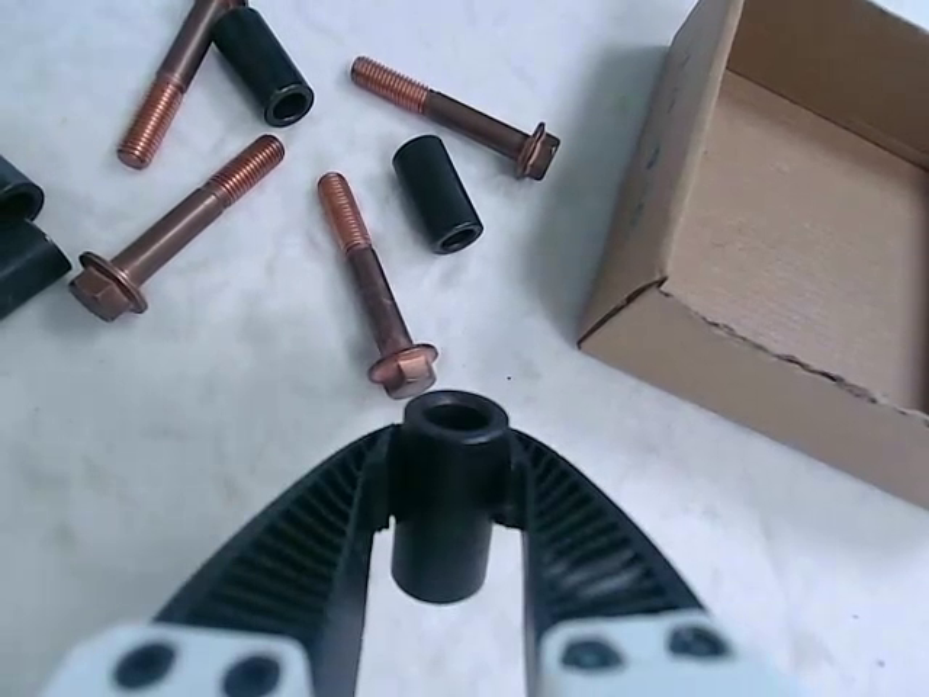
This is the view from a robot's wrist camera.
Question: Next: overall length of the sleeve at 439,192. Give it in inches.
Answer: 1.5 inches.

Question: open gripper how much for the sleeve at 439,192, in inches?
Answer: 0.6 inches.

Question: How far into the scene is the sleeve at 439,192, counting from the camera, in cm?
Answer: 20.3 centimetres.

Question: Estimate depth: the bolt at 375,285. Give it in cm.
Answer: 19.4 centimetres.

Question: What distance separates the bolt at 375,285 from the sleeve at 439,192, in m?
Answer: 0.036 metres.

